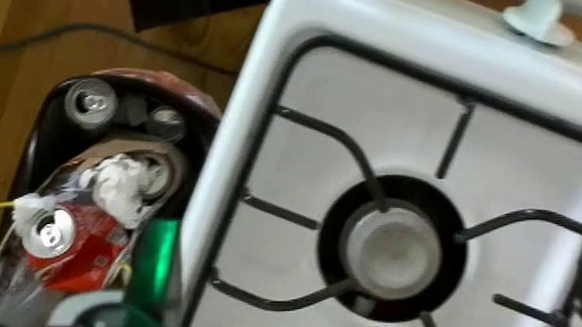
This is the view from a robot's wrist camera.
If I'm looking through this camera, how far away is the spot at (200, 101)? Tell me briefly.
=> 95.2 centimetres.
Depth to the burner seen at (391, 251), please. Answer in a sentence.
=> It's 49.2 centimetres away.
Work out how far the spot at (228, 174) is from the camera's viewpoint. Answer in a sentence.
=> That's 48.3 centimetres.
Need depth of the spot at (237, 112) from the camera. Answer in a sentence.
=> I'd estimate 48.4 centimetres.
Looking at this photo, what's the depth of the spot at (271, 317)? Tell me briefly.
=> About 50.2 centimetres from the camera.
How far is the spot at (563, 134) from me, looking through this camera? Answer in a sentence.
=> It's about 48.6 centimetres away.
How far back from the lens is the spot at (4, 110)? Tell me briefly.
=> Looks like 144.4 centimetres.
